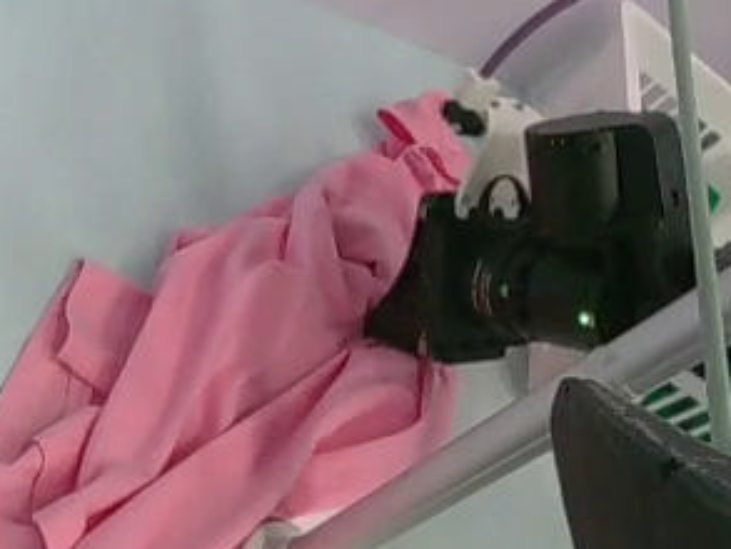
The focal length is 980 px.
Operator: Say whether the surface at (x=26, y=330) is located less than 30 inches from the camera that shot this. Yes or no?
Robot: Yes
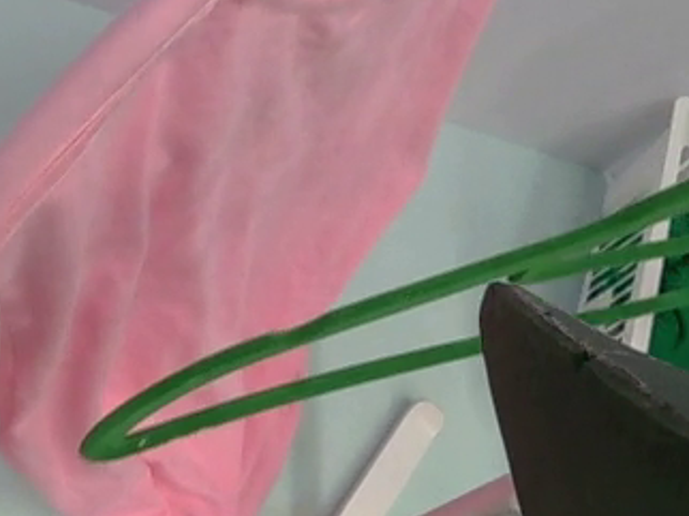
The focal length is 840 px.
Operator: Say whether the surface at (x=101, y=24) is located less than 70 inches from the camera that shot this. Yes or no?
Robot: Yes
